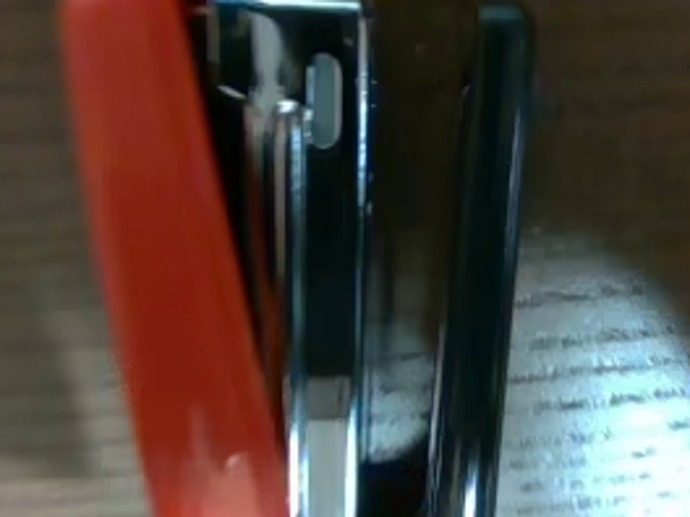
[request] Give the depth of the spot at pixel x=1, y=301 relative to the camera. A rough figure will do.
[reply] 4 in
[request] Give the depth of the spot at pixel x=450, y=103 relative to the camera. A rough figure will do.
[reply] 4 in
[request] Give the depth of the spot at pixel x=163, y=304 relative to the camera. A rough figure will do.
[reply] 3 in
[request] Give the depth of the spot at pixel x=30, y=82 relative to the camera. A rough figure will do.
[reply] 4 in
[request] Give the depth of the spot at pixel x=618, y=176 relative to the camera. A rough figure will do.
[reply] 4 in
[request] Give the depth of the spot at pixel x=45, y=207 relative to the camera. A rough figure will do.
[reply] 4 in
